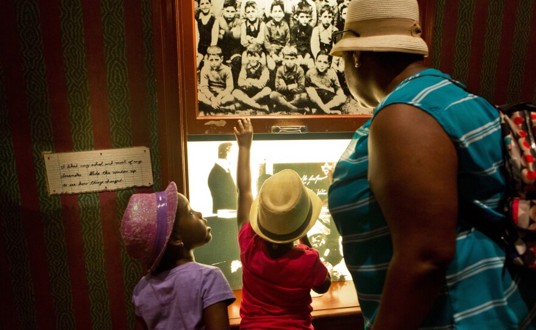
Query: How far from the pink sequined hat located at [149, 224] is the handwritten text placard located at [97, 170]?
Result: around 38 cm
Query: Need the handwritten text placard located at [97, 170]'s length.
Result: around 35 cm
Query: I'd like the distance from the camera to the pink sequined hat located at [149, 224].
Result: around 124 cm
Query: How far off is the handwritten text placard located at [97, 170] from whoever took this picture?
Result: around 149 cm
